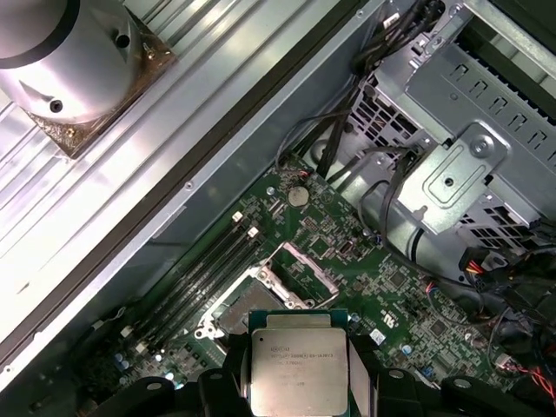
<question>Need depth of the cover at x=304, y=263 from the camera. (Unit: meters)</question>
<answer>Approximately 0.328m.</answer>
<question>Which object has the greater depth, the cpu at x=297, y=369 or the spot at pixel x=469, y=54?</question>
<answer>The farther one is the spot at pixel x=469, y=54.</answer>
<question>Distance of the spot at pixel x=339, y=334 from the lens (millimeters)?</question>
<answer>The depth is 148mm.</answer>
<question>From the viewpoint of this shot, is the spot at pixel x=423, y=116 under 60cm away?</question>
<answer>Yes</answer>
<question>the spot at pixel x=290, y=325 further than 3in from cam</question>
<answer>Yes</answer>
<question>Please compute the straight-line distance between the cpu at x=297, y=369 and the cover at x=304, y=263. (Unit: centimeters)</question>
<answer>It's about 18.4cm.</answer>
